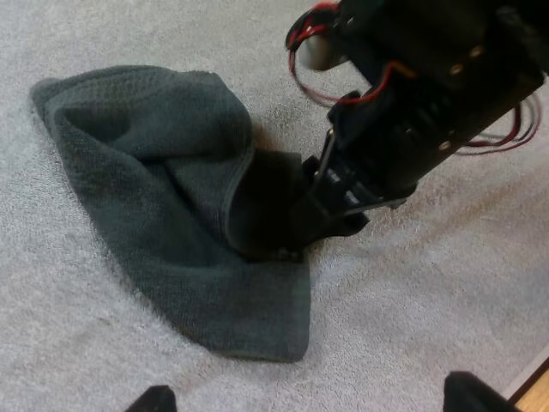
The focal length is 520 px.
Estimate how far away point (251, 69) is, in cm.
47.1
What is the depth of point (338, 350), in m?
0.367
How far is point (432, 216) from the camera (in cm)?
44.4
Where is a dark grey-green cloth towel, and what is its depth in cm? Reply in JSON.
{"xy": [187, 203], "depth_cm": 37.9}
